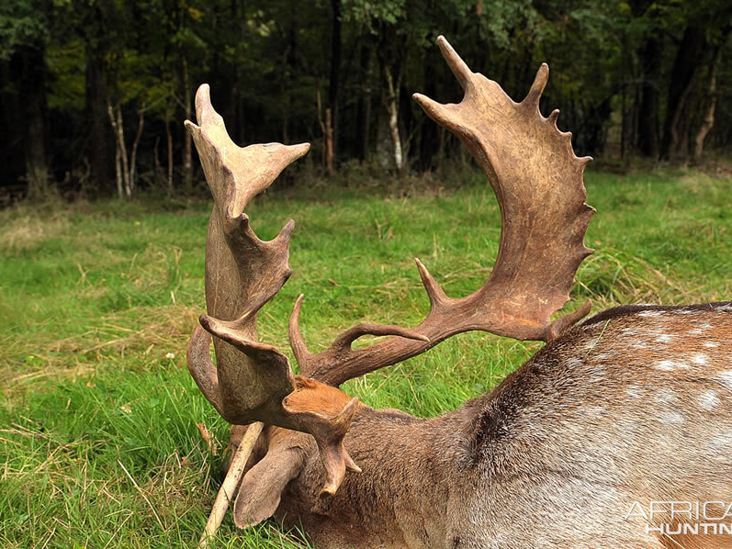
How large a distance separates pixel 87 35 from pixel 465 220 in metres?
11.1

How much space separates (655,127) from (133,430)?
20767mm

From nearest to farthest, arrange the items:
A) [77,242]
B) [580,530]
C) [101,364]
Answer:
[580,530]
[101,364]
[77,242]

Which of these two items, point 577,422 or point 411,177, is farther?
point 411,177

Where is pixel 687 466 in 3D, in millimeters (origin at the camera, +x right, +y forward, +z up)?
(945, 2118, -566)

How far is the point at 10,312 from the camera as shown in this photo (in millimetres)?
2494

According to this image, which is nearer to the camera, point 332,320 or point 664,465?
point 664,465

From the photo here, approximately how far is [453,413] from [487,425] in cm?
32

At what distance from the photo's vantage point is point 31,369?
16.4 feet

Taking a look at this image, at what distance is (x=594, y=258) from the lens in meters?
5.80

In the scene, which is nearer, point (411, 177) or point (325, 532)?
point (325, 532)

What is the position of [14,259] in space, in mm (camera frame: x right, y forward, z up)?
(-4542, 9502, 196)

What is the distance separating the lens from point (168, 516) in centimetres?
285

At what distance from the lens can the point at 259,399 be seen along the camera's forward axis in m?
2.33

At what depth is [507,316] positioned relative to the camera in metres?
2.86

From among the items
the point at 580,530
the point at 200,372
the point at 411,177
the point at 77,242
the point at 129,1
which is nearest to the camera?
the point at 580,530

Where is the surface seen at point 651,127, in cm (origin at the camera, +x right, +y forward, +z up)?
(831, 2098, 429)

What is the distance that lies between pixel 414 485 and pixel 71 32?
16.2 metres

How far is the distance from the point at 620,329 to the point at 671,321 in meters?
0.18

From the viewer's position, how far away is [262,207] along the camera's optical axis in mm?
13162

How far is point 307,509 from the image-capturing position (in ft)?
8.41

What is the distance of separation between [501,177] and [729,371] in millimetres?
1098

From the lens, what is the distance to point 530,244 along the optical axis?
114 inches
